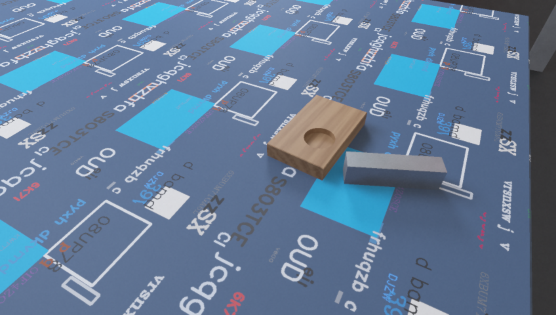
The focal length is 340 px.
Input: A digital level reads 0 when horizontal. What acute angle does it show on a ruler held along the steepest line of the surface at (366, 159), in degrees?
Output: 0 deg
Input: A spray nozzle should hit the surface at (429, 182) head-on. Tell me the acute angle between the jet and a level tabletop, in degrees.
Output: 0 deg
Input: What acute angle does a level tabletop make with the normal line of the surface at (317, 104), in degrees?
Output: 90 deg
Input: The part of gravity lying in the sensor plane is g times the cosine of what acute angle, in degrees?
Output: 44 deg
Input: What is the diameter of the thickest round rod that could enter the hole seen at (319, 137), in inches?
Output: 1 inch
